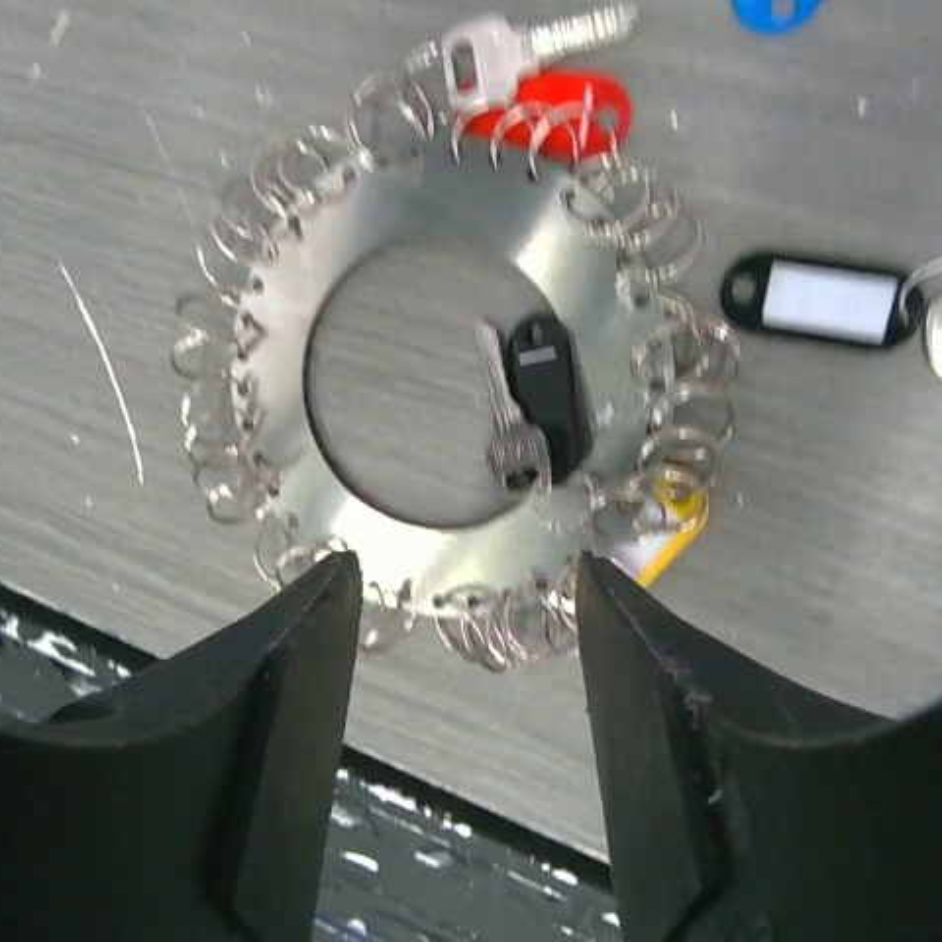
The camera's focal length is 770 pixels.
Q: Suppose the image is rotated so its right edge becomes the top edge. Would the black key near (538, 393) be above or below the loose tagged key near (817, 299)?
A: Below.
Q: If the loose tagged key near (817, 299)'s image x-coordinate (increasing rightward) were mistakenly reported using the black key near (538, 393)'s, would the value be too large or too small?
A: Too small.
